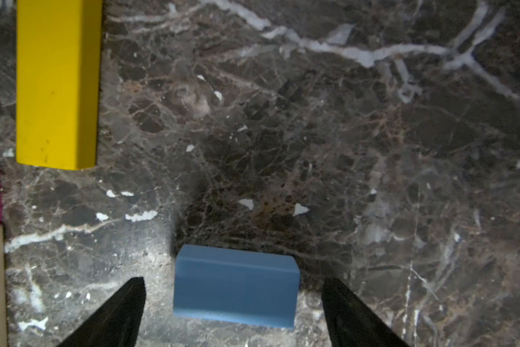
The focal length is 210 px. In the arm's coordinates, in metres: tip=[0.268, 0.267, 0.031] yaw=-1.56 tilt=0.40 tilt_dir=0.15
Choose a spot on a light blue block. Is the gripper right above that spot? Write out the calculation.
Light blue block: pixel (234, 286)
Spot straight below the gripper: (233, 281)
Error right in the image ≈ 0.000 m
Error up in the image ≈ -0.002 m
Image right, in the arm's axes = (cos(yaw), sin(yaw)) = (cos(-1.56), sin(-1.56)) = (0.011, -1.000)
Image up, in the arm's axes = (-sin(yaw), cos(yaw)) = (1.000, 0.011)
Move = error right × image right + error up × image up = 0.000 × (0.011, -1.000) + (-0.002) × (1.000, 0.011) = (-0.002, 0.000) m
Goal = tip + move = (0.268, 0.267) + (-0.002, 0.000) = (0.266, 0.267) m
Length of the move = √((-0.002)² + 0.000²) = 0.002 m
Lined up (within 0.02 m)? 0.002 < 0.02, so yes
